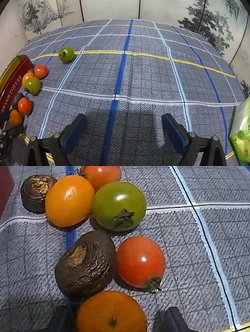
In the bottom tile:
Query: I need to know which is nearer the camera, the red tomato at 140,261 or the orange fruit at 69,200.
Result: The red tomato.
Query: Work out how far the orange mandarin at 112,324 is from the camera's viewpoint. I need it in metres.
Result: Roughly 0.101 metres.
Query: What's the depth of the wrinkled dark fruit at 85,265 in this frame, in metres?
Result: Roughly 0.116 metres.
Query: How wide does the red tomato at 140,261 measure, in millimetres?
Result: Roughly 29 millimetres.
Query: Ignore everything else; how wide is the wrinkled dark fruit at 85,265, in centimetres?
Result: Roughly 4.1 centimetres.
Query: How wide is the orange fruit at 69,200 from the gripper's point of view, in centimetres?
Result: Roughly 3.8 centimetres.
